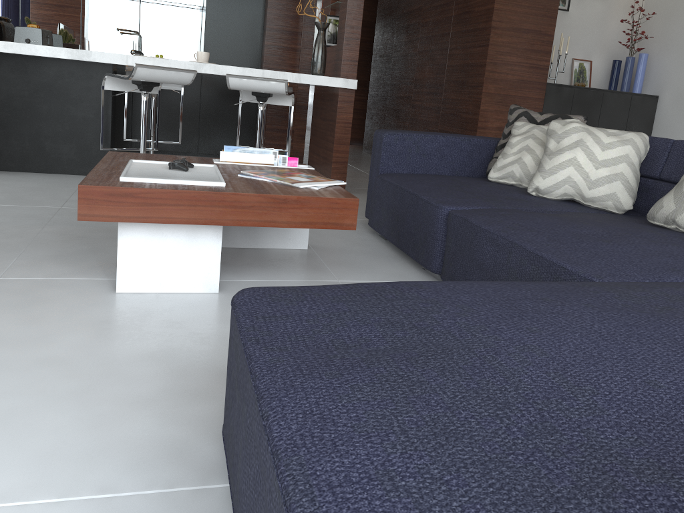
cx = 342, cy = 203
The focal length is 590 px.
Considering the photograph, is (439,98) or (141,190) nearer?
(141,190)

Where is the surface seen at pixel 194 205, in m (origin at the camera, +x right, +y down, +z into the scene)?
(-0.42, 0.00, 1.69)

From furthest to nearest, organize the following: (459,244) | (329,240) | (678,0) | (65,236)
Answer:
1. (678,0)
2. (329,240)
3. (65,236)
4. (459,244)

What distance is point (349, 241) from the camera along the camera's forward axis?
2.69m

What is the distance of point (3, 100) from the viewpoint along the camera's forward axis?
350 cm

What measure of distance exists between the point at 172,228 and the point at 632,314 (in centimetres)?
127

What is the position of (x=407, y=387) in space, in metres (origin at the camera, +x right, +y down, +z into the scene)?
(0.08, 0.22, 0.71)

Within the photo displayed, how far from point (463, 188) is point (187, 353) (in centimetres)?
144

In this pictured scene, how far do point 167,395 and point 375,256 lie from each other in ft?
4.44

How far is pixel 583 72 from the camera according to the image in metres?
5.22

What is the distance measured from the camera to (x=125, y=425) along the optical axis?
1.11 metres

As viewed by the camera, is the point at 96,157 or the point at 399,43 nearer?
the point at 96,157

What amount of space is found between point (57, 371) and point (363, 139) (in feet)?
23.2

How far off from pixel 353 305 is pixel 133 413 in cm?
51

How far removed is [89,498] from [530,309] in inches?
30.2

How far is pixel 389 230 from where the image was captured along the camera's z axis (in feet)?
8.56

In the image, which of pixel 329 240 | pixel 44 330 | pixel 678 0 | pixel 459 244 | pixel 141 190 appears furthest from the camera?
pixel 678 0

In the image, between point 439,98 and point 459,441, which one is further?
point 439,98

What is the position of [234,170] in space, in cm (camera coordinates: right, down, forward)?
(-39, -12, 215)

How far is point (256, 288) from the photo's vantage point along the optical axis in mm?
1071

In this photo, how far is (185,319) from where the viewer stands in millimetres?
1627

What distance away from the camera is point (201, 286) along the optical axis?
1837mm

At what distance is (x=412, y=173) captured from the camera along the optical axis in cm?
297
